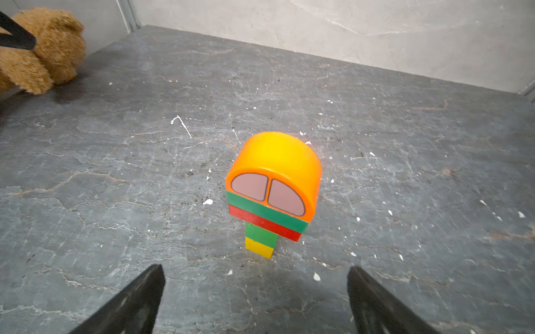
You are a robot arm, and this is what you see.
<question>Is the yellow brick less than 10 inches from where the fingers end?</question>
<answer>Yes.</answer>
